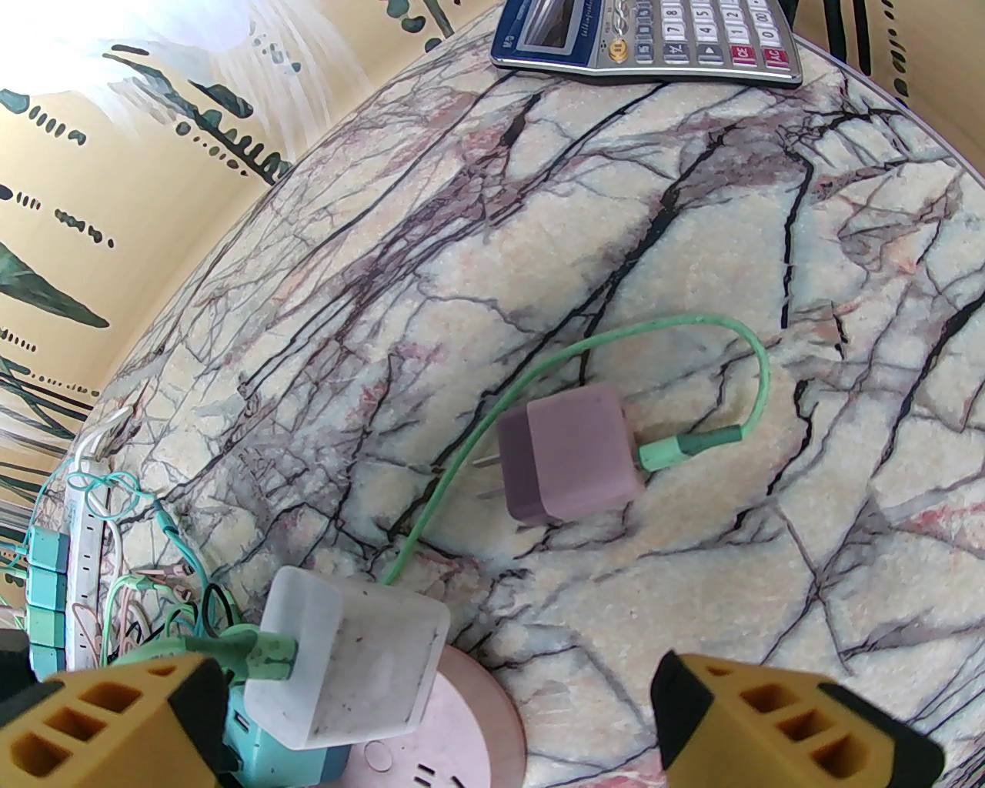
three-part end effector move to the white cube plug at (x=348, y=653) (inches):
left 1.2, down 1.5 and forward 1.0
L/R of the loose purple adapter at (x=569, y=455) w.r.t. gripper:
right
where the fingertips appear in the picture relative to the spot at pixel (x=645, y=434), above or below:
below
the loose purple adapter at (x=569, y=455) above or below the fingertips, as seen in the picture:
above
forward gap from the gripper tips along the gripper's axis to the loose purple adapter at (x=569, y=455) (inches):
3.3
